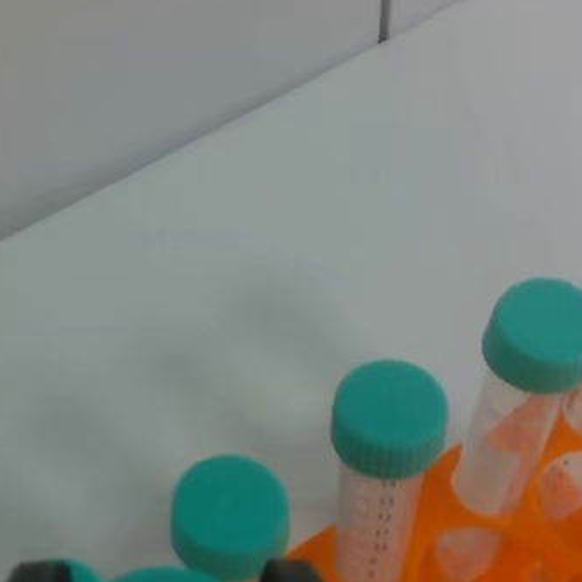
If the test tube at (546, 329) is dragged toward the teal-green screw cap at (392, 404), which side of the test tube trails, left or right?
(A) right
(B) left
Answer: A
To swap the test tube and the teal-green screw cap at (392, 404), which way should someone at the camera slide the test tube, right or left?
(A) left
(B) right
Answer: A
